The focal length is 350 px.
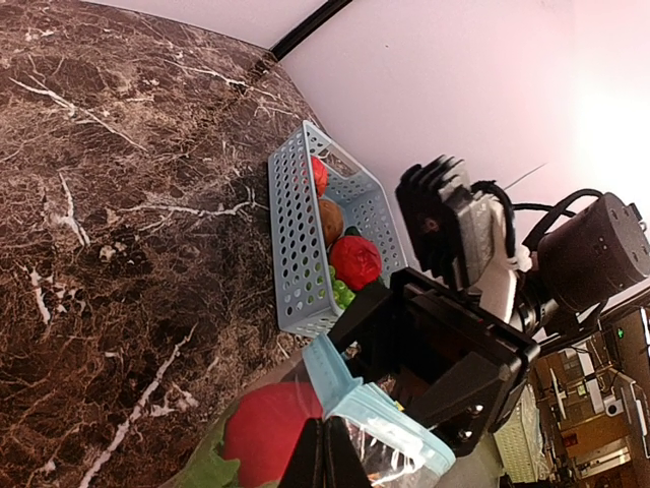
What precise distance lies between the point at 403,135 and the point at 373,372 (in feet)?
2.246

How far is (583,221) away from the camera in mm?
161

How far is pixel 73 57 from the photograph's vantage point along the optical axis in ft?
0.936

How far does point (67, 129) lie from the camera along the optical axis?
0.837 feet

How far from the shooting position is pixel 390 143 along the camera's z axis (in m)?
0.791

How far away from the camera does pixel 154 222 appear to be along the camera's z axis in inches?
11.79

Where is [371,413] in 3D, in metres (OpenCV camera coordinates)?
(0.018, 0.054, 0.103)

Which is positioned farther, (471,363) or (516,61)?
(516,61)

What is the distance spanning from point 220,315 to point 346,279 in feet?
0.617

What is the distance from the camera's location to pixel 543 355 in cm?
73.0

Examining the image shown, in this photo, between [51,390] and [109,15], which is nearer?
[51,390]

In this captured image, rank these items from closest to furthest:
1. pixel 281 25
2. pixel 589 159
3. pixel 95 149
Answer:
pixel 95 149 < pixel 589 159 < pixel 281 25

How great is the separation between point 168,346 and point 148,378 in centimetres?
3.4

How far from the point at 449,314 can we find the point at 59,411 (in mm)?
244

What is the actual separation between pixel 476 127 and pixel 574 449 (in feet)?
15.546

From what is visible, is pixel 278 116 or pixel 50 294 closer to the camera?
pixel 50 294

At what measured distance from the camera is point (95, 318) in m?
0.217

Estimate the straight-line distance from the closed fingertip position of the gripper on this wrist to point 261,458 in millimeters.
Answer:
34

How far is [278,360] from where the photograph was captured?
342 mm

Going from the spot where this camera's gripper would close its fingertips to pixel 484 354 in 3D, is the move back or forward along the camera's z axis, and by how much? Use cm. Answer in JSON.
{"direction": "forward", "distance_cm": 4.8}

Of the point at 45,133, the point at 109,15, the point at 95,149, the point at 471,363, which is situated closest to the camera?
the point at 471,363

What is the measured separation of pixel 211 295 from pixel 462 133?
656 mm

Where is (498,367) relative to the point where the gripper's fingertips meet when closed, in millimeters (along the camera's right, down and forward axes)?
(76, -1, 38)

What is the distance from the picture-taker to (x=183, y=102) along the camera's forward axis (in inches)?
16.13

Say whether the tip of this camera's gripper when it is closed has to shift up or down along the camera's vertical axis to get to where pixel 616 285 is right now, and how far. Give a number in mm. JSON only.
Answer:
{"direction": "up", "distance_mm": 32}

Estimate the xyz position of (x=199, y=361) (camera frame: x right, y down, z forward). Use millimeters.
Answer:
(-98, 98, 271)

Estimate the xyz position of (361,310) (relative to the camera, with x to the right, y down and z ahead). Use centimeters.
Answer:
(2.4, 3.5, 18.5)
